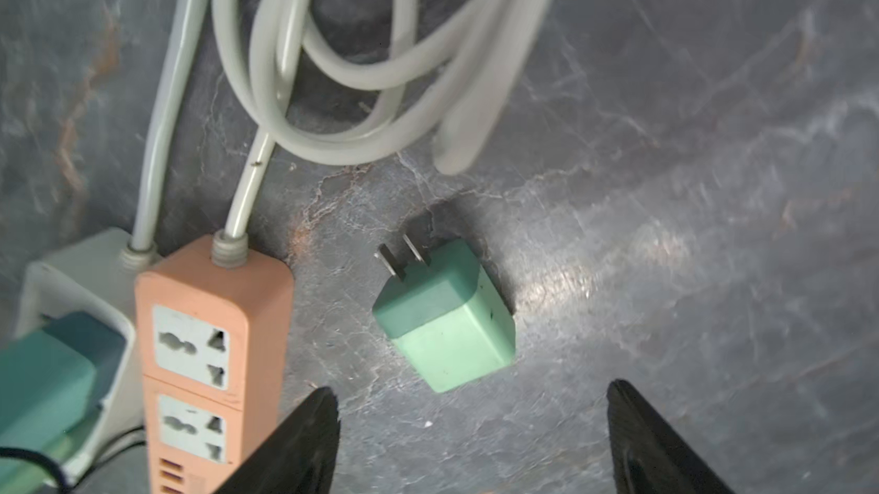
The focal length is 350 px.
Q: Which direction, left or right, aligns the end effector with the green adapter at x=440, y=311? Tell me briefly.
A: For the green adapter at x=440, y=311, it's left.
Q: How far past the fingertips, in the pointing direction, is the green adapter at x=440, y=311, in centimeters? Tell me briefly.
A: Around 4.0 centimetres to go.
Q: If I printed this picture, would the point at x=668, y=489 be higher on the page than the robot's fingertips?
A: No.
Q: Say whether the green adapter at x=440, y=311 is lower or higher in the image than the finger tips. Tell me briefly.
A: In the image, the green adapter at x=440, y=311 appears higher than the finger tips.
